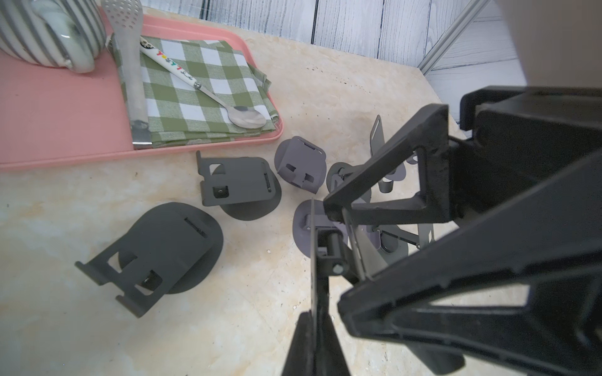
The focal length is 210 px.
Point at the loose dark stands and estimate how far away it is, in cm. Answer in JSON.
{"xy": [163, 250], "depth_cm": 18.7}
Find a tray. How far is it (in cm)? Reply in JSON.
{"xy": [65, 107], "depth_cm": 21.4}
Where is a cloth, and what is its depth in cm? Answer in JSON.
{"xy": [195, 97], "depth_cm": 26.9}
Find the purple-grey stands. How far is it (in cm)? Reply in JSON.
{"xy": [299, 163], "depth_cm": 29.6}
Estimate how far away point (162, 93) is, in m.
0.248
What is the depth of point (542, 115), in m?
0.068
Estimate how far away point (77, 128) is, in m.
0.211
